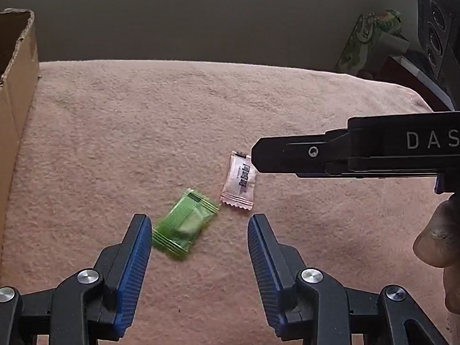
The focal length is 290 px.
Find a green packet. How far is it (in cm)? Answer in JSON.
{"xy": [177, 230], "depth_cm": 16.3}
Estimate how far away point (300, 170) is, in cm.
13.4
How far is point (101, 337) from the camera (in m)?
0.07
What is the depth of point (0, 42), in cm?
20.6
